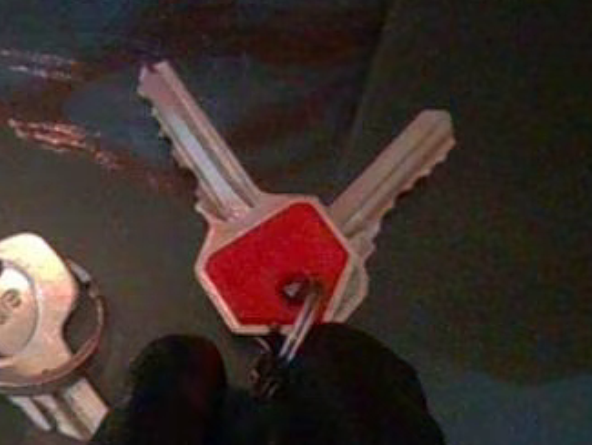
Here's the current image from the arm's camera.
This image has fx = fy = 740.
the spot at pixel (314, 352) camera depth (inches):
3.6
farther from camera (the spot at pixel (161, 367) vs the spot at pixel (467, 411)):
spot at pixel (467, 411)
camera depth of the spot at pixel (520, 143) (inches):
5.1
